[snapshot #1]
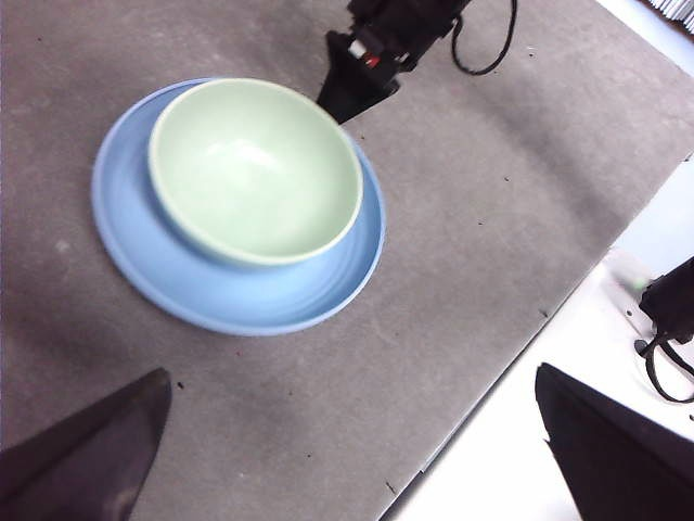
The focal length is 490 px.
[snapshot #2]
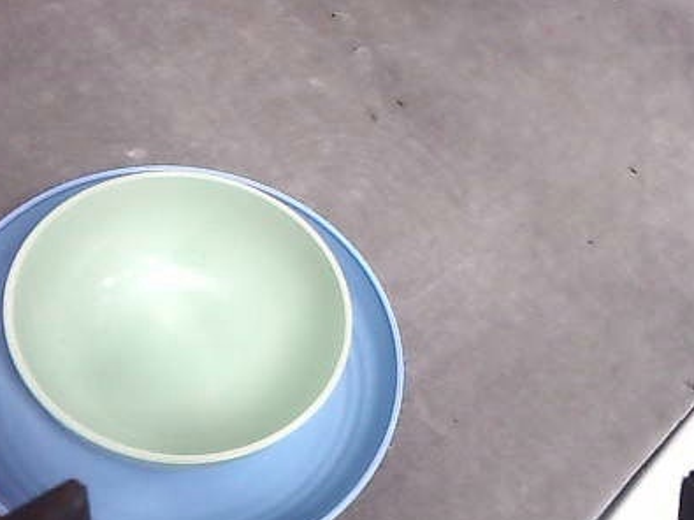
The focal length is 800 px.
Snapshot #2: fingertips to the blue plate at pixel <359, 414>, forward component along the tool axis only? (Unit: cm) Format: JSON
{"result_cm": 22.8}
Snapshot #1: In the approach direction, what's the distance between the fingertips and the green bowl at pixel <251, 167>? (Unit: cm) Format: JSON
{"result_cm": 28.4}
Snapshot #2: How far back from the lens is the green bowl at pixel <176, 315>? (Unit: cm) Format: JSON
{"result_cm": 38.1}
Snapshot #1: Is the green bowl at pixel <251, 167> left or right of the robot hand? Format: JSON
{"result": "left"}
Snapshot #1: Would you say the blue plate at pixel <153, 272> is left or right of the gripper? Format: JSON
{"result": "left"}
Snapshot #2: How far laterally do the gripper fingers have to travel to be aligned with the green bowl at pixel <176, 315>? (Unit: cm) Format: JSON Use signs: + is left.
{"left_cm": 10.2}
